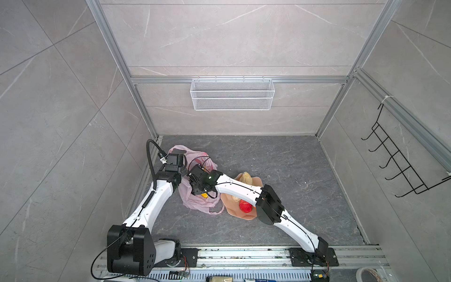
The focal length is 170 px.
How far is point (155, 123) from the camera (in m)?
1.198
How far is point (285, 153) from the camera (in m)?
1.133
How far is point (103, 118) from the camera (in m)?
0.768
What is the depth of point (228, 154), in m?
1.129
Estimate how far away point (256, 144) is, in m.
1.185
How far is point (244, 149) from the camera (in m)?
1.151
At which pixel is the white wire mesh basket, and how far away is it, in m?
(205, 96), 1.023 m
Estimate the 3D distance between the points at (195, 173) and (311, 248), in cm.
53.3
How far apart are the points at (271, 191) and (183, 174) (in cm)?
39.9
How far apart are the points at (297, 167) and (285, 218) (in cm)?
50.3
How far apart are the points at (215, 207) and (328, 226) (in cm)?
56.0
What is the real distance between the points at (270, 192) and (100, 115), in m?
0.781
